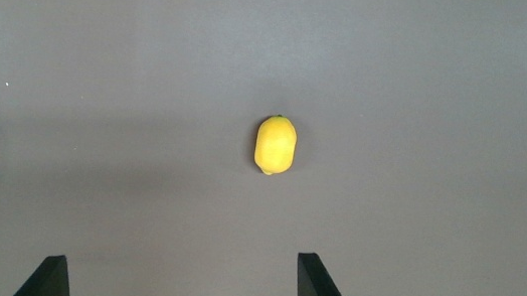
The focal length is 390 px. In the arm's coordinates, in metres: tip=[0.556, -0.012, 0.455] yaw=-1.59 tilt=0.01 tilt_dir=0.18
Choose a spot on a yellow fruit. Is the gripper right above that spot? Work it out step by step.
Yellow fruit: at (277, 133)
Spot straight below the gripper: (200, 128)
Error right in the picture ≈ 0.113 m
Error up in the picture ≈ -0.003 m
Picture right, in the arm's axes = (cos(yaw), sin(yaw)) = (cos(-1.59), sin(-1.59)) = (-0.019, -1.000)
Picture up, in the arm's axes = (-sin(yaw), cos(yaw)) = (1.000, -0.019)
Move = error right * picture right + error up * picture up = 0.113 * (-0.019, -1.000) + (-0.003) * (1.000, -0.019) = (-0.005, -0.113) m
New position = tip + move = (0.556, -0.012) + (-0.005, -0.113) = (0.551, -0.125) m
Length of the move = sqrt((-0.005)^2 + (-0.113)^2) = 0.113 m
Lined up (within 0.02 m)? 0.113 >= 0.02, so no
